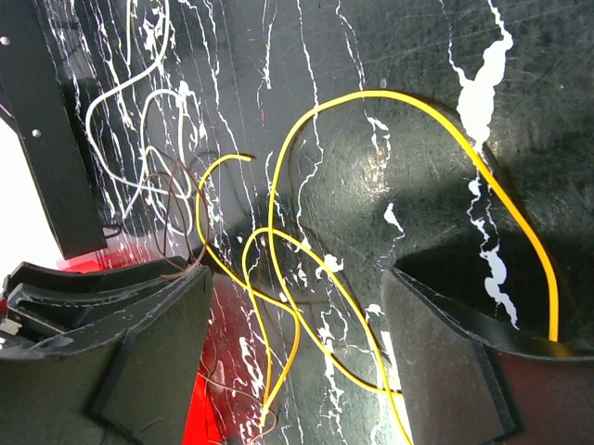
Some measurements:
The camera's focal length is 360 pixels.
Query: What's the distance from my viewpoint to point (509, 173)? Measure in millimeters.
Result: 105
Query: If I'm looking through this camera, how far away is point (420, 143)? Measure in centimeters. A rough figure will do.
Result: 12
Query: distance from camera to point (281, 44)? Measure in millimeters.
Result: 157
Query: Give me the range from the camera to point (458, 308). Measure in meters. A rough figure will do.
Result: 0.10
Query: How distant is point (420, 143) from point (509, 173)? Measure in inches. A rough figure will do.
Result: 1
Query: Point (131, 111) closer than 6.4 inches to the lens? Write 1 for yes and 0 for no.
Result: 0
